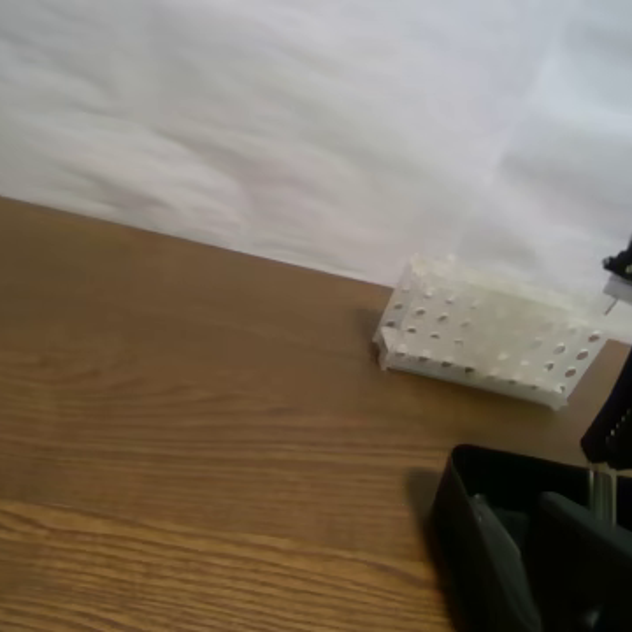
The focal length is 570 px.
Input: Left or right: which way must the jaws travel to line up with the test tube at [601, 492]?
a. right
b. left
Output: a
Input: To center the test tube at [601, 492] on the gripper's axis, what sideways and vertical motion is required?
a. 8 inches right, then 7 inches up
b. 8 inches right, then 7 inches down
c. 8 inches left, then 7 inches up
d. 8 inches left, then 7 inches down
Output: b
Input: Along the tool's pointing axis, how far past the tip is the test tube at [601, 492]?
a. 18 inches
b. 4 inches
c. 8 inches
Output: c
